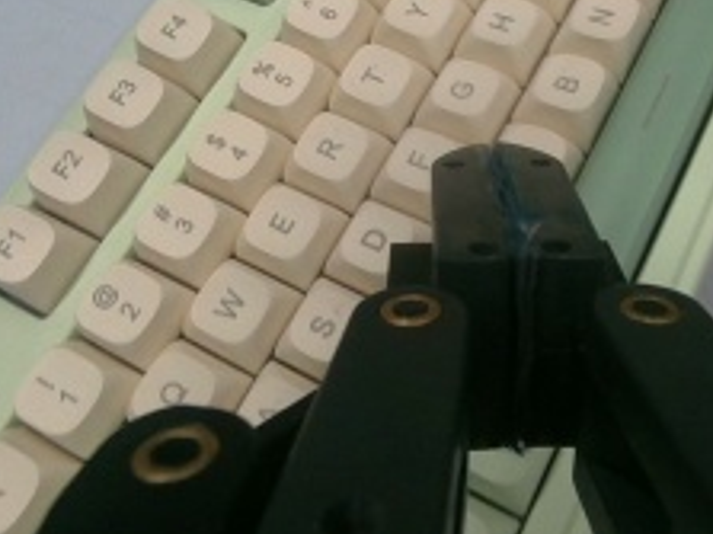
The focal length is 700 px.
Question: Which sits in front relative to the camera, point (x=698, y=212) or point (x=298, y=4)?
Options: point (x=298, y=4) | point (x=698, y=212)
Answer: point (x=698, y=212)

Question: Report the depth value at point (x=398, y=471).
Options: 25.7cm | 9.4cm | 5.7cm | 15.5cm
Answer: 5.7cm

Question: Note to self: check how much farther point (x=621, y=119) is from the camera than point (x=426, y=311).
Options: 2.6cm | 5.5cm
Answer: 5.5cm

Question: So how far away from us is point (x=388, y=410) in this picture?
Options: 6.3cm | 13.4cm
Answer: 6.3cm

Question: How far back from the lens is point (x=602, y=4)?
Options: 7.1cm | 28.5cm | 14.2cm
Answer: 14.2cm

